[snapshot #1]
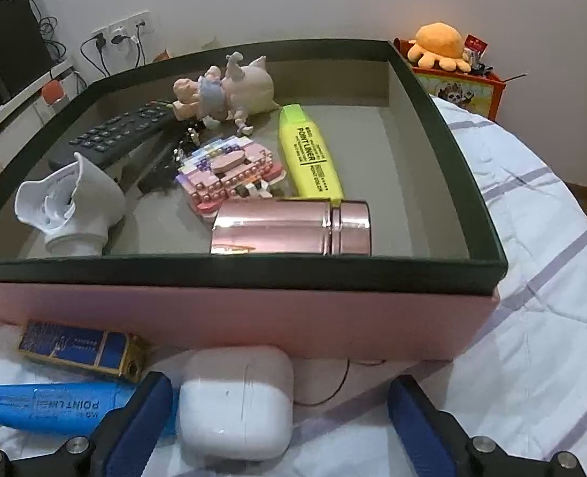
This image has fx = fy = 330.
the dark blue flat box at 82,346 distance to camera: 12 cm
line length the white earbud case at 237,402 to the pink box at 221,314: 3 cm
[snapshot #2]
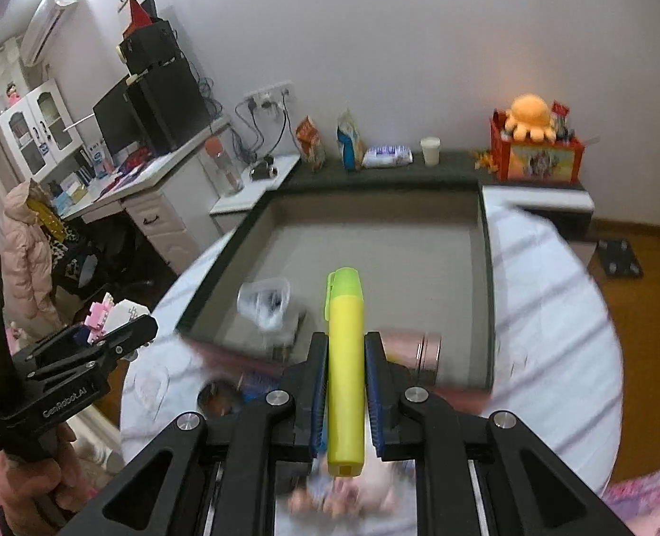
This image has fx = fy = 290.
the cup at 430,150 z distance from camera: 96 cm
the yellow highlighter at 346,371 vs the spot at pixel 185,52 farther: the spot at pixel 185,52
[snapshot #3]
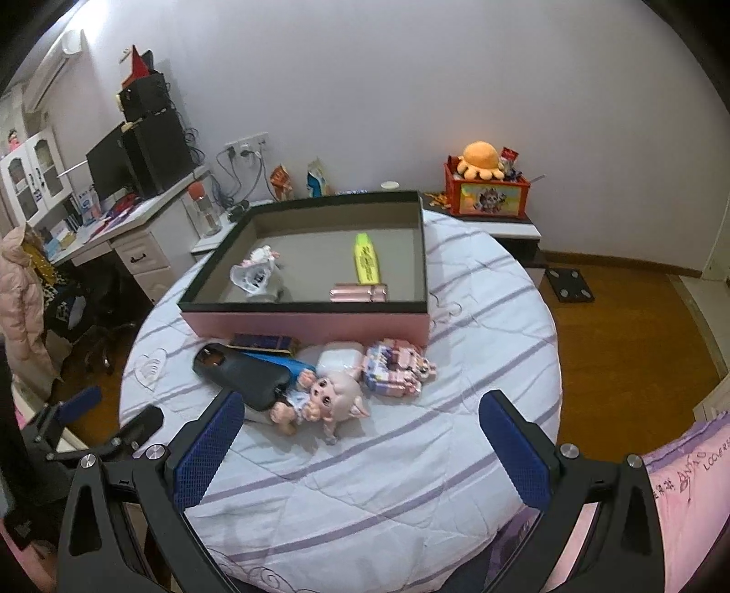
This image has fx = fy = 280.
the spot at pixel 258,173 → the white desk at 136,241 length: 65 cm
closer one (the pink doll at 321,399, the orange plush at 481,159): the pink doll
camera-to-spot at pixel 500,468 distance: 17 cm
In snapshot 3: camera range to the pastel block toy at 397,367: 23 cm
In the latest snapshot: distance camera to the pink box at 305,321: 26 cm
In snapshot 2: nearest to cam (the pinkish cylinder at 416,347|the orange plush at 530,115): the pinkish cylinder
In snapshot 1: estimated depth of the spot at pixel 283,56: 25 cm
